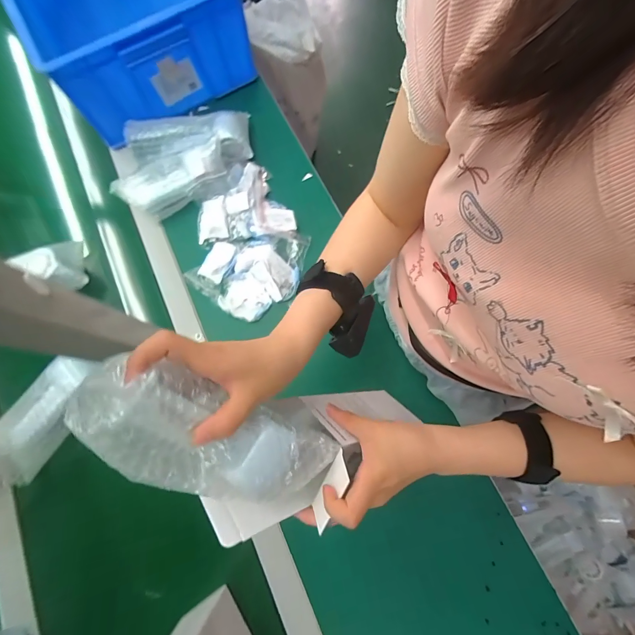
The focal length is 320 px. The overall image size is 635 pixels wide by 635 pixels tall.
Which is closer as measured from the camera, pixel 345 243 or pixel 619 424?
pixel 619 424

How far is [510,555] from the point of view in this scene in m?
0.431

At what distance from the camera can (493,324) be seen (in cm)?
22.0

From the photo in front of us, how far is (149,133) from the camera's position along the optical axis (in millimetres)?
539

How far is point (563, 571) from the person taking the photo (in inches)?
34.41

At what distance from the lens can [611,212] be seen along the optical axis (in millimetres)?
132

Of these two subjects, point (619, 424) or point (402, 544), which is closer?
point (619, 424)

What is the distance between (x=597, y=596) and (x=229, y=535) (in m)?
1.194

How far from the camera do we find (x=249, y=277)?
0.546 meters

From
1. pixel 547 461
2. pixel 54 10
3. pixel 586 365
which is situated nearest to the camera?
pixel 586 365

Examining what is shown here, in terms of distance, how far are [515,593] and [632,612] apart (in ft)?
2.755

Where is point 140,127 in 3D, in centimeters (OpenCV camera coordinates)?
(-29.4, -31.5, 53.6)

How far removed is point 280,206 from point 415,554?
0.584 m

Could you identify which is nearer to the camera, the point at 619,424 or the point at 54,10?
the point at 619,424

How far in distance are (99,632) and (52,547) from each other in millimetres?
148

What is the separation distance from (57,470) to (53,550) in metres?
0.121

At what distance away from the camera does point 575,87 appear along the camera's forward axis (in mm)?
126

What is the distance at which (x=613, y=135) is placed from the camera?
125mm

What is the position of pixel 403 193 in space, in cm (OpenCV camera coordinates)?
(8.2, -11.9, 31.0)

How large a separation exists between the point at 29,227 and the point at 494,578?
1.124 metres

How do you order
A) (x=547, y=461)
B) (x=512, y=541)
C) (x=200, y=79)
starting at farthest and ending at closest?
(x=200, y=79), (x=512, y=541), (x=547, y=461)

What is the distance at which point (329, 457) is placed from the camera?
0.916 ft

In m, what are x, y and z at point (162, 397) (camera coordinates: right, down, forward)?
(-0.098, 0.051, 0.205)
